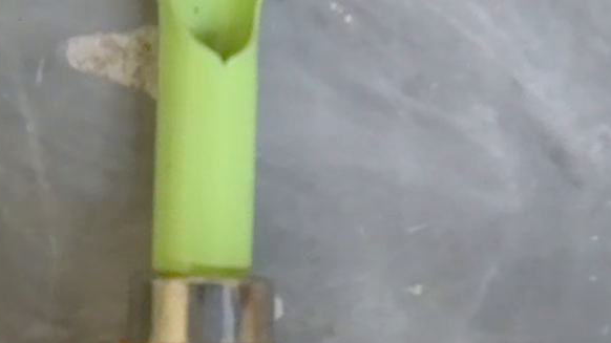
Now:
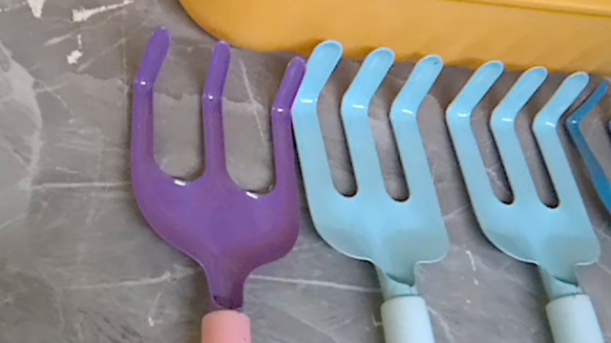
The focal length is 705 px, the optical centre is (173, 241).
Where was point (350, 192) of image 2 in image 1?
out of view
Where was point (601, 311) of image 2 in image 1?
out of view
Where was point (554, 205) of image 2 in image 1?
out of view
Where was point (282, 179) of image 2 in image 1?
out of view
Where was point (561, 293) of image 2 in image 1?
out of view
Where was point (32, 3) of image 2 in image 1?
out of view
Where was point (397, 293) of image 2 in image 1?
out of view
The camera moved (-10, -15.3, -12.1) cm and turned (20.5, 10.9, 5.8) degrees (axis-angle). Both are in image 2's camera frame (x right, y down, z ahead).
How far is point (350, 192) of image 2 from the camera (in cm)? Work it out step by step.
In image 1: out of view, so can't triangulate
Estimated depth: about 30.6 cm
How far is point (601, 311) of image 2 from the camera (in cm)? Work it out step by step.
In image 1: out of view, so can't triangulate
Estimated depth: about 32.5 cm
